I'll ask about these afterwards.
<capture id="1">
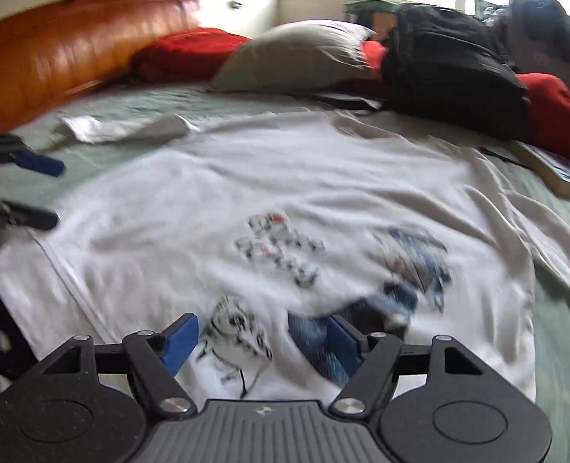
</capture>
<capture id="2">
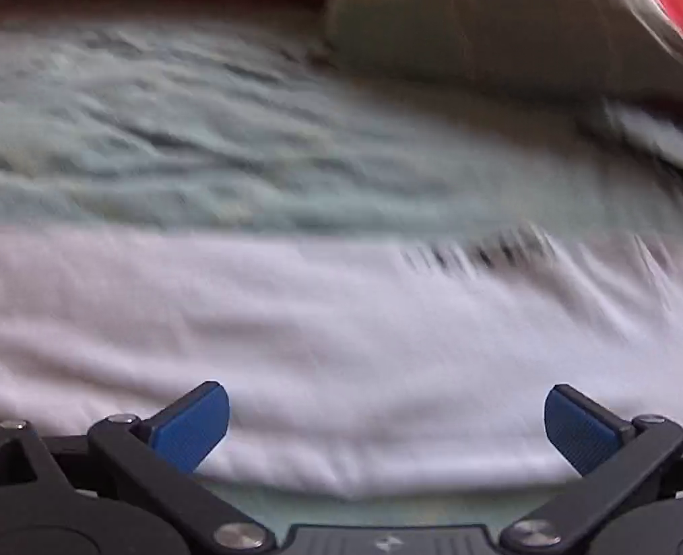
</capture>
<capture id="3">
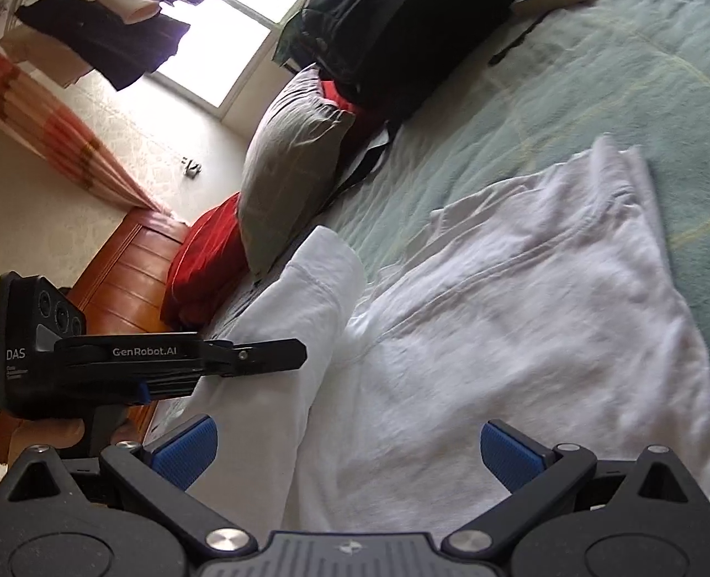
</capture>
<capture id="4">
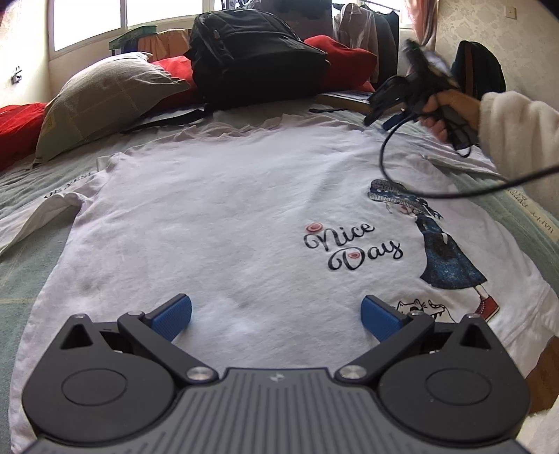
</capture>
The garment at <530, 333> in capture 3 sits 19.3cm from the camera.
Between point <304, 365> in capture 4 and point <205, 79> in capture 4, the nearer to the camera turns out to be point <304, 365> in capture 4.
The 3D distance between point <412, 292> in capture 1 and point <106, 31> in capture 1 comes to 158.9cm.
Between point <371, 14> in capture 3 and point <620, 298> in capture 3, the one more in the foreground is point <620, 298> in capture 3.
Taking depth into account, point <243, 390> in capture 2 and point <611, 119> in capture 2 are 45.2cm apart.
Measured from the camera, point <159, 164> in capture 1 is 32.7cm away.
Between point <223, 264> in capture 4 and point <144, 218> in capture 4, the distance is 10.2cm.
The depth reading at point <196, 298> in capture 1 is 17.3cm.
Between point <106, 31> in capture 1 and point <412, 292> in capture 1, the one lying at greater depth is point <106, 31> in capture 1.
